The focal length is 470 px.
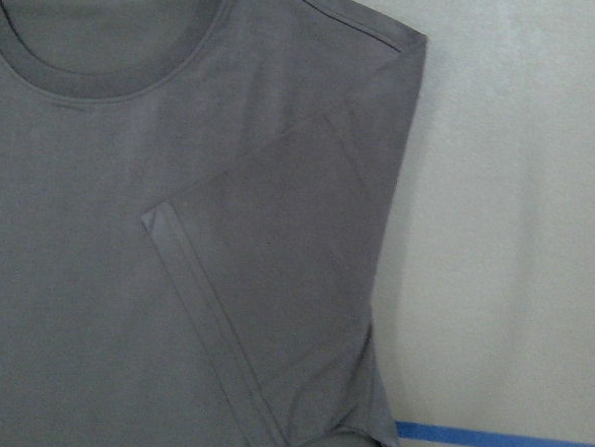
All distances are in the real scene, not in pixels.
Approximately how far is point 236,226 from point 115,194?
0.088 meters

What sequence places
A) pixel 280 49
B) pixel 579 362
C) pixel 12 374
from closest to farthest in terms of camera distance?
pixel 579 362, pixel 280 49, pixel 12 374

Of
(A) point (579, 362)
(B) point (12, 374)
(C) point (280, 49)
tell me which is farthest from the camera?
(B) point (12, 374)

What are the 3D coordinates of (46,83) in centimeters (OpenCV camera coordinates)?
(-17.8, -9.9, 33.5)

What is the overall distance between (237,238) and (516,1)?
223 millimetres

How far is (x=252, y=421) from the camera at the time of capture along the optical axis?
29.3cm

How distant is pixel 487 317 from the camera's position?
27.1 cm

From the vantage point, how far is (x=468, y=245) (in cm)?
27.5

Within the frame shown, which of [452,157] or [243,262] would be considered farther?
[243,262]

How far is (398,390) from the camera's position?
0.917ft

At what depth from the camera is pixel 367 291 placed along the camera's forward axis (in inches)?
11.17

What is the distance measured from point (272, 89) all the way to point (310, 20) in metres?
0.050

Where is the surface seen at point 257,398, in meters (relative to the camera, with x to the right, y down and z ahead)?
(-0.025, 0.109, 0.293)

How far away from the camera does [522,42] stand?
0.275 meters

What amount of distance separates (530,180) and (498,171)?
0.062ft

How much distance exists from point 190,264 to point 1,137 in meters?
0.171

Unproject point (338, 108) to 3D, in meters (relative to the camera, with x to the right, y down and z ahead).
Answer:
(0.026, -0.072, 0.294)

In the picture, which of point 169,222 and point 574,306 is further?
point 169,222

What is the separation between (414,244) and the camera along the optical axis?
0.281 metres

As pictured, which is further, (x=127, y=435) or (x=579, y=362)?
(x=127, y=435)

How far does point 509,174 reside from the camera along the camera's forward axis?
0.895 feet

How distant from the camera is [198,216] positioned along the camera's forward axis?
0.308 m

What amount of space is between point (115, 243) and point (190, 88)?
115mm
